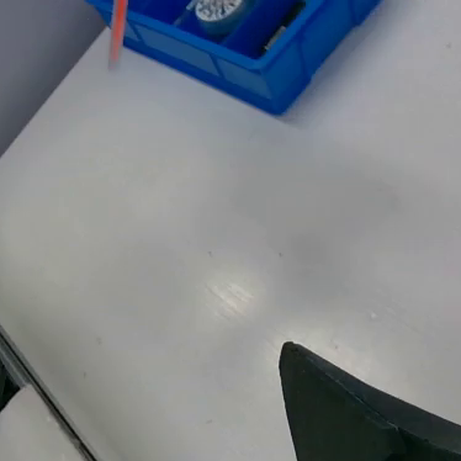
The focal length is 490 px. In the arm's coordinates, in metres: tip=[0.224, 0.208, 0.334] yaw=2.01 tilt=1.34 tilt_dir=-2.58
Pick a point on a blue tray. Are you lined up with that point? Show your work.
Blue tray: at (269, 79)
Where the gripper would land if it went straight down: (329, 460)
Offset right in the picture ≈ 0.006 m, after correcting for the viewing angle (in raw pixels, the point is left of the landing spot)
Offset up in the picture ≈ 0.365 m
Picture right, in the arm's axes = (cos(yaw), sin(yaw)) = (cos(2.01), sin(2.01)) = (-0.425, 0.905)
Picture up, in the arm's axes = (-sin(yaw), cos(yaw)) = (-0.905, -0.425)
Move = offset right · picture right + offset up · picture up = 0.006 · (-0.425, 0.905) + 0.365 · (-0.905, -0.425) = (-0.333, -0.150) m
Target = tip + move = (0.224, 0.208) + (-0.333, -0.150) = (-0.109, 0.058) m
Length of the move = √((-0.333)² + (-0.150)²) = 0.365 m
Lined up (within 0.02 m)? 0.365 ≥ 0.02, so no
